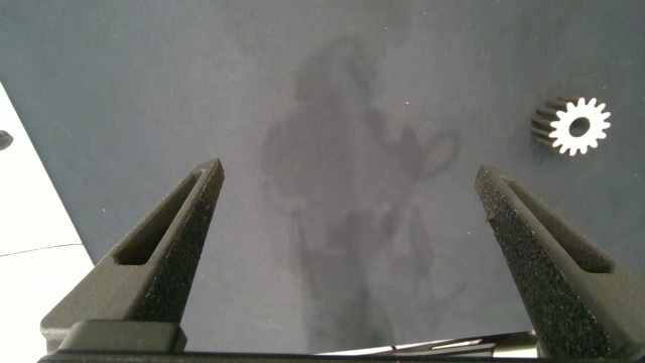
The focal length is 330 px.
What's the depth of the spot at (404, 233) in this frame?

30.2 cm.

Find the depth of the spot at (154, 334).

6.0 cm.

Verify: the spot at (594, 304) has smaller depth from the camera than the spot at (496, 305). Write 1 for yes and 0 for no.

1

